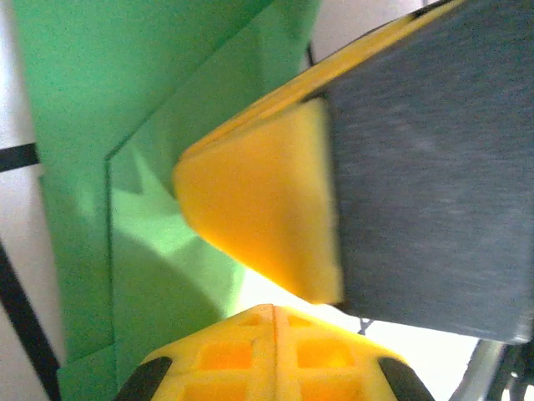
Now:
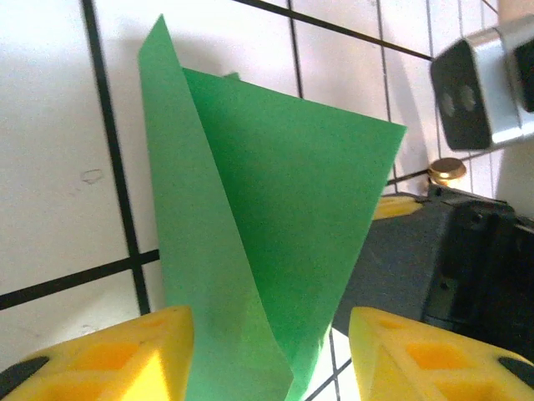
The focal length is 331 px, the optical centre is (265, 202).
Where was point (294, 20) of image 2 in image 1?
out of view
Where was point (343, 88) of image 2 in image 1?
out of view
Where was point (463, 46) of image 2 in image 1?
moved
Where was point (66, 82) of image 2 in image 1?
out of view
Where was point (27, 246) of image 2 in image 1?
out of view
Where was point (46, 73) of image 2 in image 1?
out of view
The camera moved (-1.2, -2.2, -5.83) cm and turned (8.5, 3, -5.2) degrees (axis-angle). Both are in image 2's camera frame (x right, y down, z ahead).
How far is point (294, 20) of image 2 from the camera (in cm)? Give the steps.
Same point in image 1: out of view, so can't triangulate
Depth by eye ≈ 17.0 cm
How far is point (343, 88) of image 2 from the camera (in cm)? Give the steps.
Same point in image 1: out of view, so can't triangulate
Depth by eye ≈ 20.1 cm
